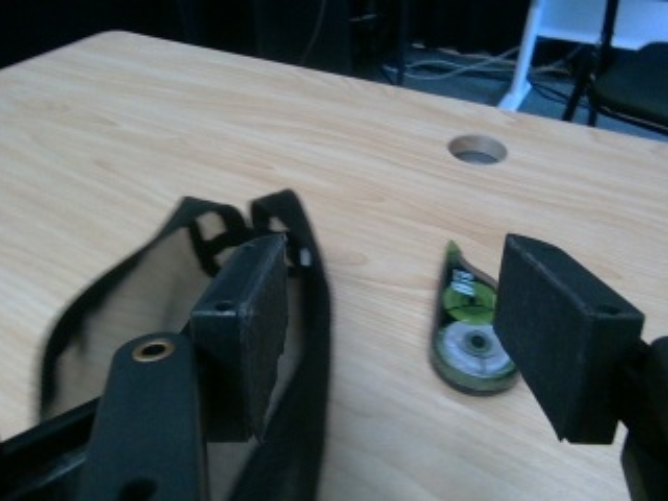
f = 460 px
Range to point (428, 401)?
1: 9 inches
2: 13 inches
1: 9 inches
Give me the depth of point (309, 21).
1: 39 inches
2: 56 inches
2: 56 inches
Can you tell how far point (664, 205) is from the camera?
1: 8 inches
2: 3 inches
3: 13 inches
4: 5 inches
3: 13 inches
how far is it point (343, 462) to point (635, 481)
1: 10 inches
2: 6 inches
2: 6 inches
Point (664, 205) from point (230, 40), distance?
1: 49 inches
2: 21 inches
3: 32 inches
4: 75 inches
1: 49 inches
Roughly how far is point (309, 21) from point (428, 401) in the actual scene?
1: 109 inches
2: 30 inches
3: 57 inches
3: 57 inches
